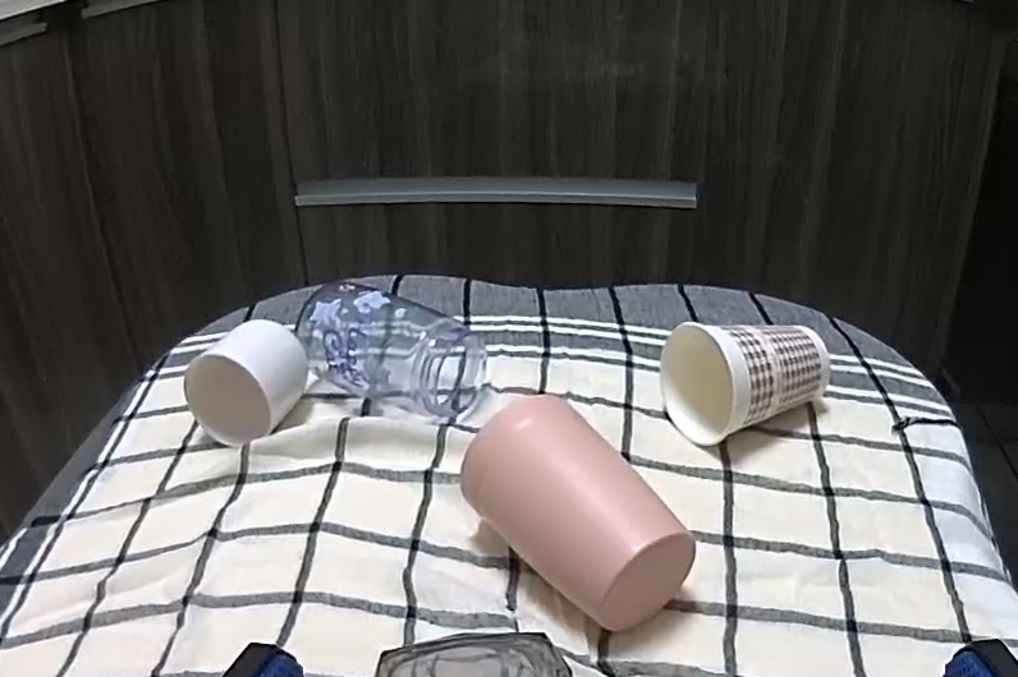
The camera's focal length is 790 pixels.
<question>Looking at this photo, which side of the white cup near 244,381 holds the plaid paper cup near 743,377, left or right?</question>
<answer>right</answer>
<question>Which way does the plaid paper cup near 743,377 travel if it's shoved inward, toward the photo's middle, right or left?</question>
<answer>left</answer>
<question>After rotating the image 180 degrees, is the white cup near 244,381 on the left or right of the pink cup near 581,511?</question>
<answer>right</answer>
<question>When a scanner sweeps this picture from top to bottom, does it reach the pink cup near 581,511 earlier than the plaid paper cup near 743,377?</question>
<answer>no</answer>
